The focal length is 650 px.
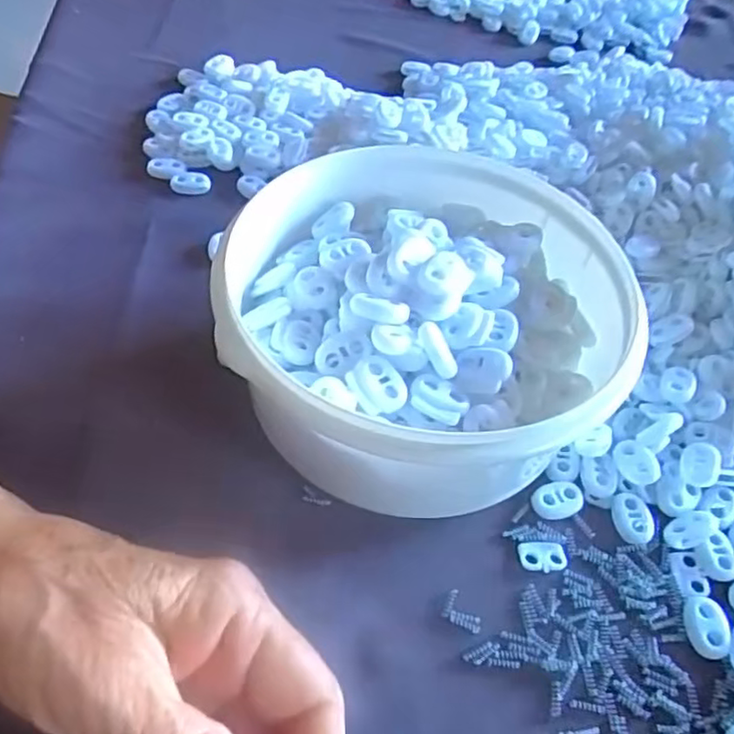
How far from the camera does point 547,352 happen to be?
10.48 inches

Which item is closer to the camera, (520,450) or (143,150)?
(520,450)

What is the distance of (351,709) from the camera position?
0.731 feet

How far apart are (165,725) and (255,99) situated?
14.79 inches

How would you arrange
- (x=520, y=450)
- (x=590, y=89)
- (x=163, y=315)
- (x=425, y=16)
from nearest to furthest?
(x=520, y=450) → (x=163, y=315) → (x=590, y=89) → (x=425, y=16)

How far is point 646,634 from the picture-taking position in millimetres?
246

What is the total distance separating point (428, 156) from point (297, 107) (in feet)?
0.499

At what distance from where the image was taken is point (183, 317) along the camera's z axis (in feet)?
1.082

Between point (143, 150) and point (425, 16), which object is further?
point (425, 16)

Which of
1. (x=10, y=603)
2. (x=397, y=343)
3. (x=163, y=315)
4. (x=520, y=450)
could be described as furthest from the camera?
(x=163, y=315)

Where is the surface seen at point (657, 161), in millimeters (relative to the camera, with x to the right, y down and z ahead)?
(165, -117, 373)

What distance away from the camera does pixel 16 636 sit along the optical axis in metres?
0.157

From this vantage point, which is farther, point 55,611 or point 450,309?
point 450,309

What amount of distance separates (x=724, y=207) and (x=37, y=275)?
1.174 ft

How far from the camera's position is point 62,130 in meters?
0.410

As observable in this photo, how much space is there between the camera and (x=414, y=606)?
0.245 meters

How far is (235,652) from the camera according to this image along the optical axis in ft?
0.590

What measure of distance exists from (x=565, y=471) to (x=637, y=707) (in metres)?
0.091

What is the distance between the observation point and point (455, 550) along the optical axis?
259 millimetres

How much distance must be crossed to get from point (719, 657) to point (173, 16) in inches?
21.86

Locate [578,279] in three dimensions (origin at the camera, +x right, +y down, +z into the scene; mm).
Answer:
(92, -38, 284)

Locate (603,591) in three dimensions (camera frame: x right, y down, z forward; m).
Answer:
(0.092, 0.087, 0.255)

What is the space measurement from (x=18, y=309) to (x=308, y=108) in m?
0.215
